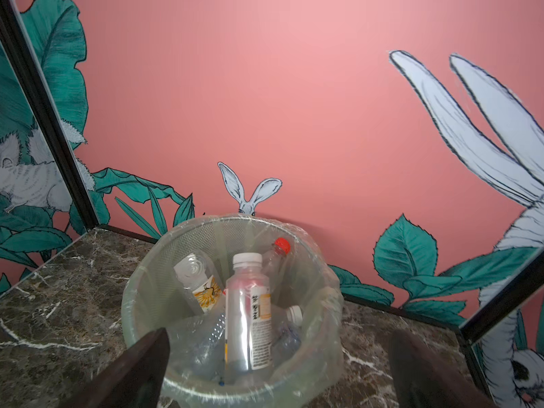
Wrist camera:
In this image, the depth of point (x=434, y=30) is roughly 14.6 inches.
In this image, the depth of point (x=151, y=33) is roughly 18.7 inches.
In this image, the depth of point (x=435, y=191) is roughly 19.0 inches.
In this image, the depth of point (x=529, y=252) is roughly 19.1 inches.
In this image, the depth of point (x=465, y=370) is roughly 20.4 inches.
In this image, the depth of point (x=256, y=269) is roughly 13.9 inches.
